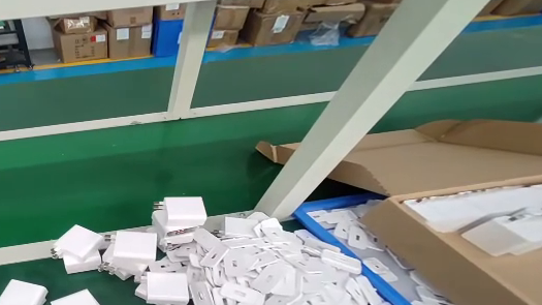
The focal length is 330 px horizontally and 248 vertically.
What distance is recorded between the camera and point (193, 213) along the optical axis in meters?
0.45

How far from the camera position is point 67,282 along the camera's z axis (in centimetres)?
38.2

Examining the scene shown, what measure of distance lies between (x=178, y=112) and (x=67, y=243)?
0.59 metres

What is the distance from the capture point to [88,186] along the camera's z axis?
626 mm

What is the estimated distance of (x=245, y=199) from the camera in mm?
752

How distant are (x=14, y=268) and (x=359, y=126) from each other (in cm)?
50.9

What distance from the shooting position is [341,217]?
653 millimetres

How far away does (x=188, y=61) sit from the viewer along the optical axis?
77.0cm

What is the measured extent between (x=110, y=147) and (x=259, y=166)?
340 millimetres

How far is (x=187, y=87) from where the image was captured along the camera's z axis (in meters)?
0.82

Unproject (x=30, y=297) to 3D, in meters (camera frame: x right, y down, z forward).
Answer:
(-0.260, 0.223, 0.294)

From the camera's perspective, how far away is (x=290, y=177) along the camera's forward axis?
0.54 metres

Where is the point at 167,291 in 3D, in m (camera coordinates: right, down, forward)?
(-0.103, 0.219, 0.373)

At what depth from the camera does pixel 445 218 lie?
630 millimetres

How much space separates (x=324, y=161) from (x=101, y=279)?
36.5cm

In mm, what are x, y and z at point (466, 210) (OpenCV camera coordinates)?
(248, 119, 639)
